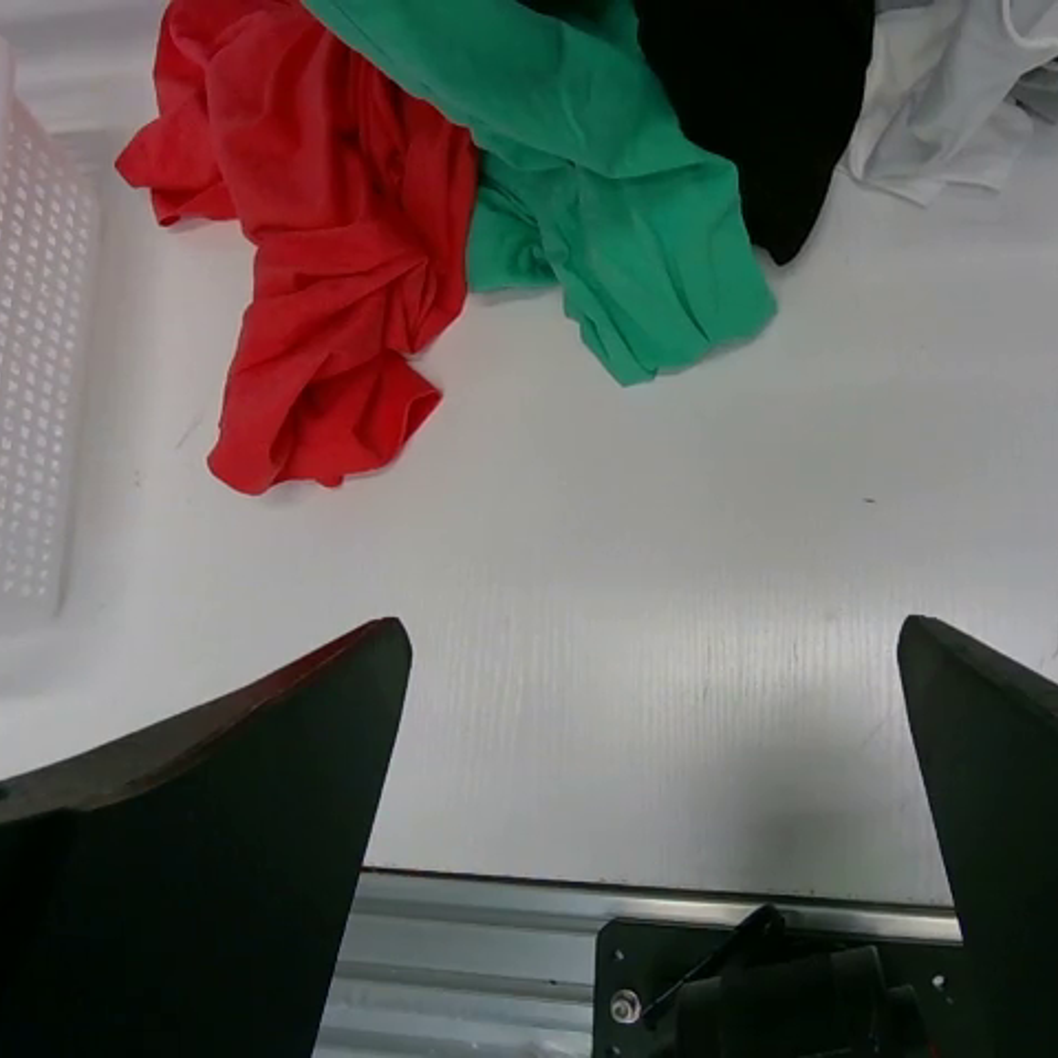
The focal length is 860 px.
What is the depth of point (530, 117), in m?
0.319
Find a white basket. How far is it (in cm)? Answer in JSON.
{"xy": [25, 214], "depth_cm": 45.3}
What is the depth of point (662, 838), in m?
0.403
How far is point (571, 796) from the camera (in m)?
0.415
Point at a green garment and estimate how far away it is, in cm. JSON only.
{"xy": [602, 203], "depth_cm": 40.9}
